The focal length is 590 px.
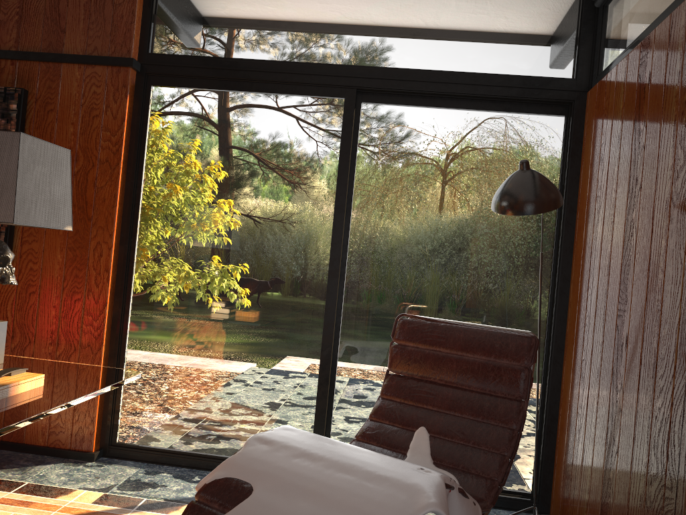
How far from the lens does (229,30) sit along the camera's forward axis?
296 centimetres

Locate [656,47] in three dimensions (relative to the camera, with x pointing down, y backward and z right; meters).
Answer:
(-0.70, -2.00, 1.06)

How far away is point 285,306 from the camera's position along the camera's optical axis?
2901mm

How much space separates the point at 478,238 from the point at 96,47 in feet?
6.89

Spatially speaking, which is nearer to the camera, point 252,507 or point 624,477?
point 252,507

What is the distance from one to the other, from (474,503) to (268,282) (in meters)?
1.54

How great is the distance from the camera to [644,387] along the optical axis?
1.85 meters

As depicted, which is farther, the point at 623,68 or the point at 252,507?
the point at 623,68

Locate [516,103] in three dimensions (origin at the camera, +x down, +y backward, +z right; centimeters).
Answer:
(-74, -285, 83)

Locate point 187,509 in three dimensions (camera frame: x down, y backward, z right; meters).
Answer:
(0.65, -1.53, -0.40)

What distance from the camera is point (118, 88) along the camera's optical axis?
2.92 meters

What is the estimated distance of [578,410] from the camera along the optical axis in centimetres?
247

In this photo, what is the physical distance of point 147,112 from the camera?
2.98 m

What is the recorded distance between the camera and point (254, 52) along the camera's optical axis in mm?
2942

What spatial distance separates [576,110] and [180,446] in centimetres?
249

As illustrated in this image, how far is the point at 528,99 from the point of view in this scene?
280 centimetres

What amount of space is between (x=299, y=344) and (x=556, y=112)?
1.66 metres

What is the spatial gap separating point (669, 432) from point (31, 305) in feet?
9.12

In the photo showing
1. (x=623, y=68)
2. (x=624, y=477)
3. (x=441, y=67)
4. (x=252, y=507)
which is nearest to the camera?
(x=252, y=507)

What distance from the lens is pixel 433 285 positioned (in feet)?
9.44

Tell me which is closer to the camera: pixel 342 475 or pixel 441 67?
pixel 342 475

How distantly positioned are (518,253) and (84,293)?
2116mm

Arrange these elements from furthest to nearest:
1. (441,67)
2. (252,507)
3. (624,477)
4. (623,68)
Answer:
(441,67) → (623,68) → (624,477) → (252,507)
